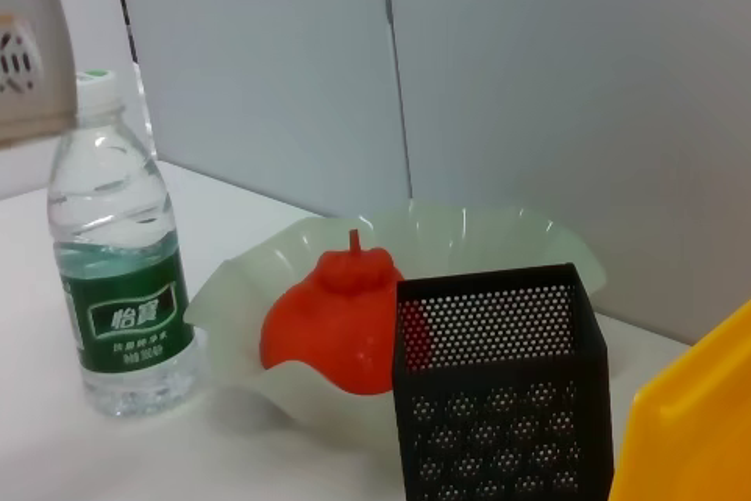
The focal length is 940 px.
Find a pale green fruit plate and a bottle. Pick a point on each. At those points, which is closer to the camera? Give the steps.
Pale green fruit plate: pixel (242, 302), depth ~ 51.6 cm
Bottle: pixel (117, 252), depth ~ 46.9 cm
Compare the depths: 46.9 < 51.6
Closer: bottle
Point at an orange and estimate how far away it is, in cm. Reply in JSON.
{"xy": [334, 314], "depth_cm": 47.3}
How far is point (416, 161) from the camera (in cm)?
65.3
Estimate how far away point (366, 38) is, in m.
0.66
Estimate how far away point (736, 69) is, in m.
0.45
